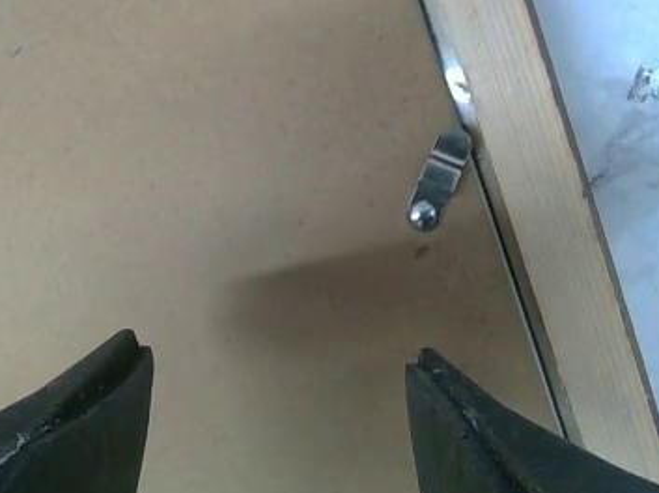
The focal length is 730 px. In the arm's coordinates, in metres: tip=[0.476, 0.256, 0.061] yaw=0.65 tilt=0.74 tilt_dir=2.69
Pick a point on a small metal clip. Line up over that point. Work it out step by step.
Small metal clip: pixel (441, 172)
Going straight down, the gripper lands at: (317, 336)
Gap right in the picture: about 0.028 m
Gap up in the picture: about 0.038 m
Picture right, in the arm's axes = (cos(yaw), sin(yaw)) = (cos(0.65), sin(0.65)) = (0.796, 0.605)
Picture up, in the arm's axes = (-sin(yaw), cos(yaw)) = (-0.605, 0.796)
Move = gap right * picture right + gap up * picture up = 0.028 * (0.796, 0.605) + 0.038 * (-0.605, 0.796) = (-0.001, 0.047) m
New position = tip + move = (0.476, 0.256) + (-0.001, 0.047) = (0.475, 0.303) m
Distance to move = sqrt((-0.001)^2 + 0.047^2) = 0.047 m
Lined up before moving (within 0.02 m)? 0.047 >= 0.02, so no
